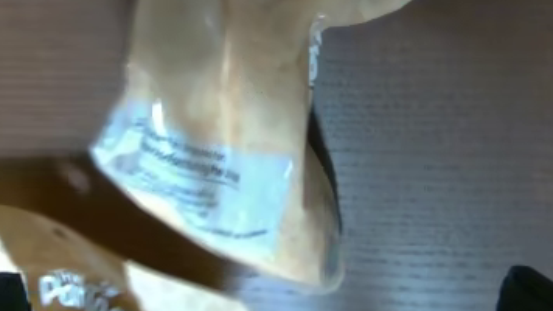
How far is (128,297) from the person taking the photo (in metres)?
0.195

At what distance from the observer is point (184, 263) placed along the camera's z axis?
20.8cm

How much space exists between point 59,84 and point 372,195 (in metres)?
0.124

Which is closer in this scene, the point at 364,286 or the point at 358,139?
the point at 358,139

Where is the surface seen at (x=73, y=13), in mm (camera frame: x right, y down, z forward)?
(-72, -51, 171)

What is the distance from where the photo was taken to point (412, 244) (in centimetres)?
20.3

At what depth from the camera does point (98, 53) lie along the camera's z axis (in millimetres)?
176

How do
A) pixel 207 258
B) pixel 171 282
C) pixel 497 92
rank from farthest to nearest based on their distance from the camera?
pixel 207 258 > pixel 497 92 > pixel 171 282

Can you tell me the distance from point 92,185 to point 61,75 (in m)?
0.045

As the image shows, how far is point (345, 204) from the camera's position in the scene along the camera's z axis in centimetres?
19.7

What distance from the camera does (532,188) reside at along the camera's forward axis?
19.3cm

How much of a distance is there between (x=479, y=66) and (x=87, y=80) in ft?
0.454

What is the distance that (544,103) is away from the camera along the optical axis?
0.181 meters

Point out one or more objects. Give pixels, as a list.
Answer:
- tan bag (243, 76)

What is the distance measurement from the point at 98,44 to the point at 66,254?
0.269 ft

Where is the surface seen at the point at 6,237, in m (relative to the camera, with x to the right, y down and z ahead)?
(-0.107, 0.033, 0.193)

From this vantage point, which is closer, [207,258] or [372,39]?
[372,39]

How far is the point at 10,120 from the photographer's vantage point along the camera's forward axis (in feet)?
0.611
